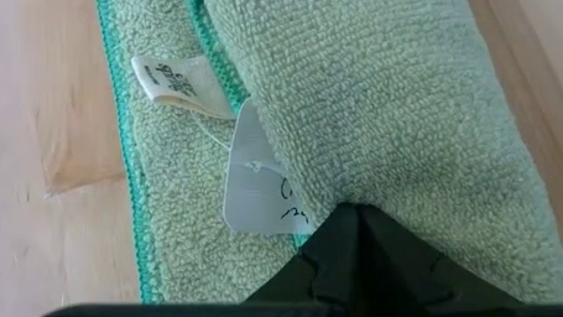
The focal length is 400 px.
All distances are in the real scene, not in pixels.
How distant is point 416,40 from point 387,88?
1.6 centimetres

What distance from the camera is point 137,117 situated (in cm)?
11.6

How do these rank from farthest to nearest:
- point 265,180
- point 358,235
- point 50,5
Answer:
point 50,5
point 265,180
point 358,235

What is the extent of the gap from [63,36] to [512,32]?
0.135 m

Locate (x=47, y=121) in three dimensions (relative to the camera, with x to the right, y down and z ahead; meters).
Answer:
(-0.068, -0.011, 0.124)

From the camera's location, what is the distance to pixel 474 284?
0.061 metres

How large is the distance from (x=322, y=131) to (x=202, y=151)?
0.035 meters

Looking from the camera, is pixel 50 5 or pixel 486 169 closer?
pixel 486 169

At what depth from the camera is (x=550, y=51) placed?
10.8cm

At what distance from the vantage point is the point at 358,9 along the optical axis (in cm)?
10.2

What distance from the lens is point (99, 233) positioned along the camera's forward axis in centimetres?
11.7

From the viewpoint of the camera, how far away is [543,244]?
90mm

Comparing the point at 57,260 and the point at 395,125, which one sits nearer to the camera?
the point at 395,125

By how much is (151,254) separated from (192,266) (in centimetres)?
1.1

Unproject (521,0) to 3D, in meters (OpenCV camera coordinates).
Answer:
(0.072, -0.047, 0.112)

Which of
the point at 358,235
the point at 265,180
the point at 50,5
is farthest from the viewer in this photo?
the point at 50,5

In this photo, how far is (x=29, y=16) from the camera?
0.131 m

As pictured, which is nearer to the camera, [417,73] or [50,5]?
[417,73]

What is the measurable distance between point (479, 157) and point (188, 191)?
75 mm

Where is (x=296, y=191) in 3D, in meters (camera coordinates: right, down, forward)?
(0.004, 0.008, 0.102)

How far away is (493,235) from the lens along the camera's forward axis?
0.297ft

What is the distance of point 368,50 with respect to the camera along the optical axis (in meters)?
0.100
